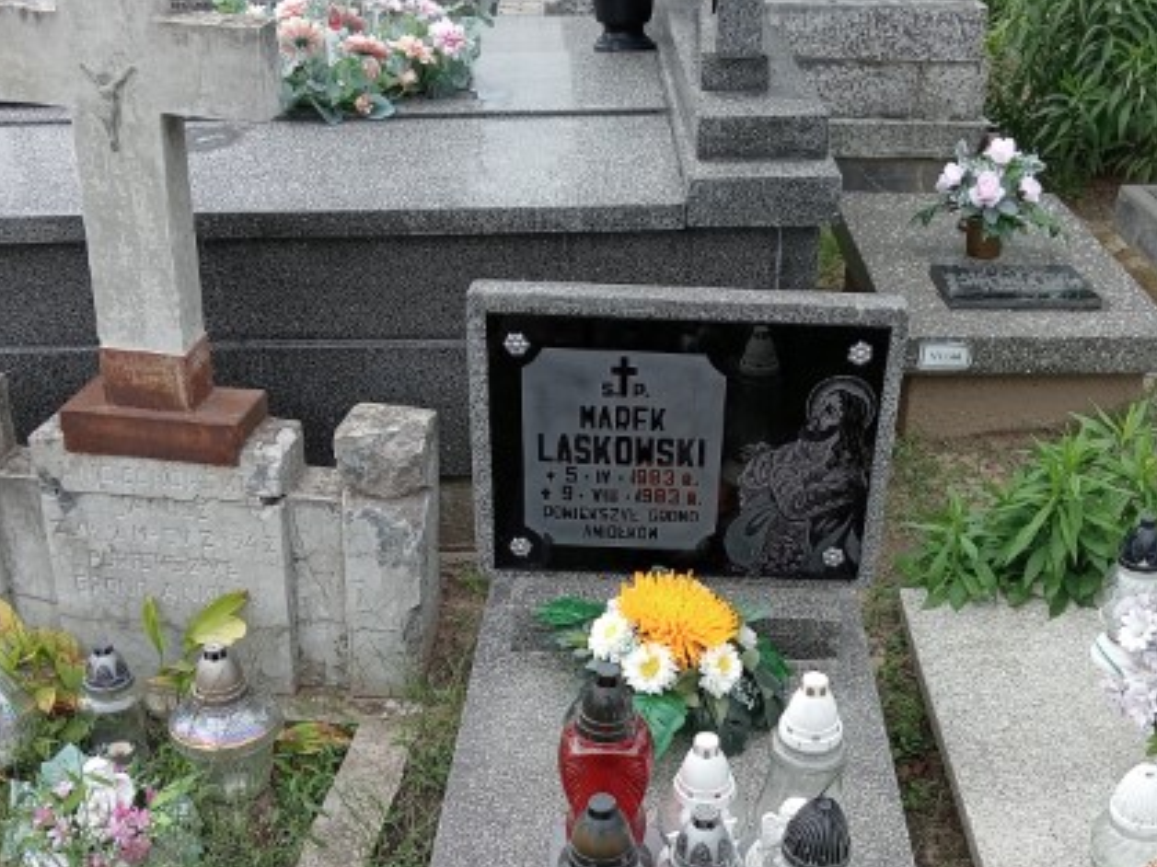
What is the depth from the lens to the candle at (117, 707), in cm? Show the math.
Edge pixels: (109, 645), (115, 744)
Actual size across the line of sight ≈ 14.8 cm
Apparent size = √((115 - 109)² + (744 - 645)²) = 99 px
Focal length ≈ 1430 px
Distance = focal length · actual size / apparent size = 1430 · 14.8 / 99 = 213.8 cm
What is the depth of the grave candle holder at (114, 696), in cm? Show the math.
Edge pixels: (96, 646), (144, 759)
Actual size across the line of sight ≈ 18.4 cm
Apparent size = √((144 - 96)² + (759 - 646)²) = 123 px
Distance = focal length · actual size / apparent size = 1430 · 18.4 / 123 = 213.9 cm
